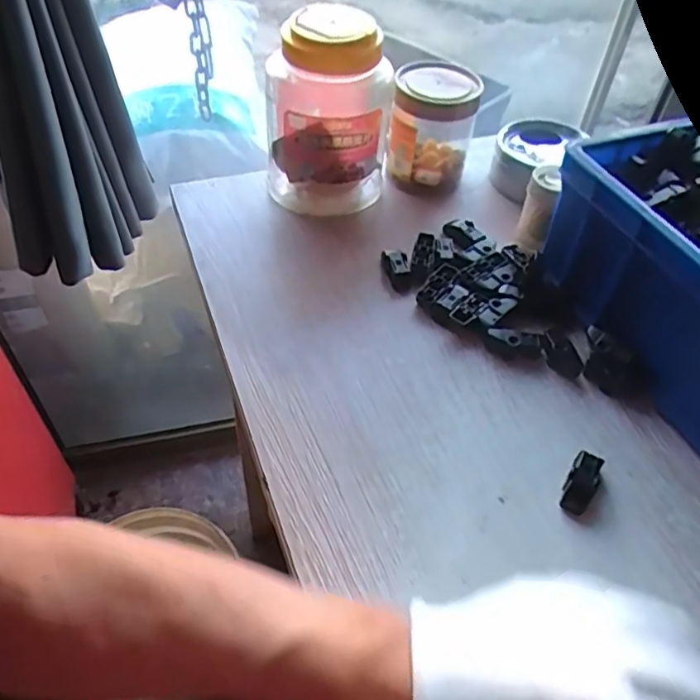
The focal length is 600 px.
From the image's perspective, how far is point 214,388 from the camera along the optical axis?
118.9 centimetres

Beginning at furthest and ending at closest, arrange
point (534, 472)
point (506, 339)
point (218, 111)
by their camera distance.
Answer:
point (218, 111) > point (506, 339) > point (534, 472)

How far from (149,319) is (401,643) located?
117.0cm

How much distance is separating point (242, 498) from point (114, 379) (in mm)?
349

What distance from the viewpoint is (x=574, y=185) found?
18.86 inches

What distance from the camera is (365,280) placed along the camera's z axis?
21.92 inches

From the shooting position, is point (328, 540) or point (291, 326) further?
point (291, 326)

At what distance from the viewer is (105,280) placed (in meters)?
1.24

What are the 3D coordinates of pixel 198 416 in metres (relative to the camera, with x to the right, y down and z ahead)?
(-0.305, 0.134, 1.215)

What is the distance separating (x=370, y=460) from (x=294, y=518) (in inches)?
2.75

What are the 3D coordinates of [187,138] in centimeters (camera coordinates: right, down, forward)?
(-33.0, -42.9, 122.0)

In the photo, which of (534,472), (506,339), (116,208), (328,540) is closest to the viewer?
(328,540)

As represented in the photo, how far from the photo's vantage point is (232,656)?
0.28 m

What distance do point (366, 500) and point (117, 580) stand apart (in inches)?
6.58

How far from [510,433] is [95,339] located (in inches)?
42.95

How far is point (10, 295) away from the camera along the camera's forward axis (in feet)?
3.69

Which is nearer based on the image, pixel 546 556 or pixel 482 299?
pixel 546 556

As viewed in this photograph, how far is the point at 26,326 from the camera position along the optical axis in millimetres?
1194

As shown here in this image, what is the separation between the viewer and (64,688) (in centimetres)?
28.1

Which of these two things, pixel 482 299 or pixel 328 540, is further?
pixel 482 299

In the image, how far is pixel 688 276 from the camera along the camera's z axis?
0.40m

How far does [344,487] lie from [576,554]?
0.510ft

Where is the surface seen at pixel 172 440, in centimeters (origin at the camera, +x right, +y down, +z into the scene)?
(-36.5, 18.6, 123.6)
